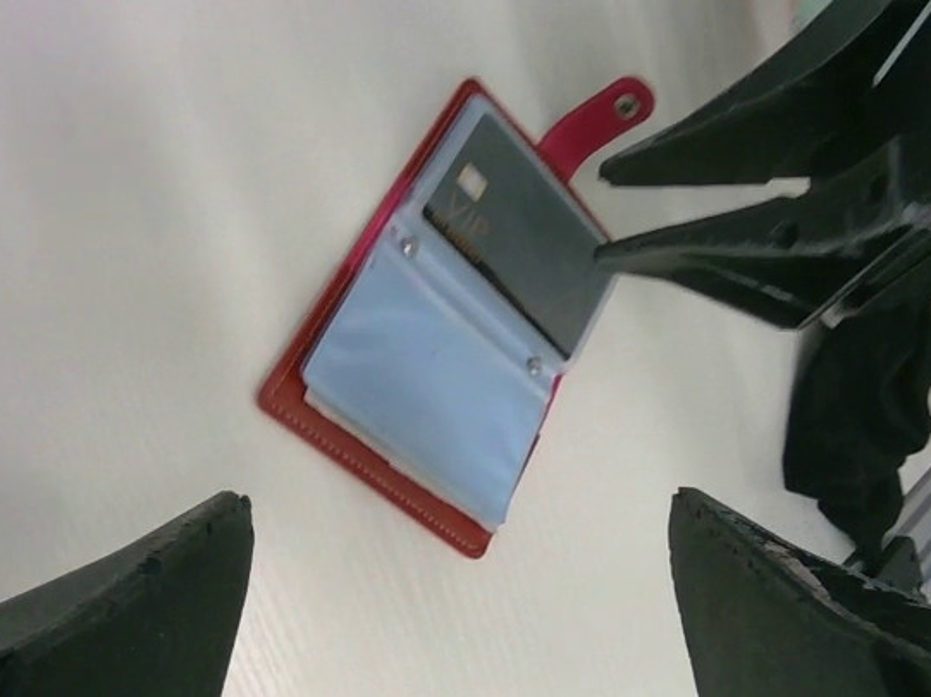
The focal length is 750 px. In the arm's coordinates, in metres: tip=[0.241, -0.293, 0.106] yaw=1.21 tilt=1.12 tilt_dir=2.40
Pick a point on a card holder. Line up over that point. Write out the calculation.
Card holder: pixel (415, 369)
Spot straight below the gripper: (259, 505)
Error right in the image ~ 0.050 m
Error up in the image ~ 0.046 m
Image right, in the arm's axes = (cos(yaw), sin(yaw)) = (cos(1.21), sin(1.21)) = (0.353, 0.936)
Image up, in the arm's axes = (-sin(yaw), cos(yaw)) = (-0.936, 0.353)
Move = error right * image right + error up * image up = 0.050 * (0.353, 0.936) + 0.046 * (-0.936, 0.353) = (-0.025, 0.063) m
Goal = tip + move = (0.241, -0.293) + (-0.025, 0.063) = (0.216, -0.230) m
Distance to move = sqrt((-0.025)**2 + 0.063**2) = 0.068 m
Lined up before moving (within 0.02 m)? 0.068 >= 0.02, so no
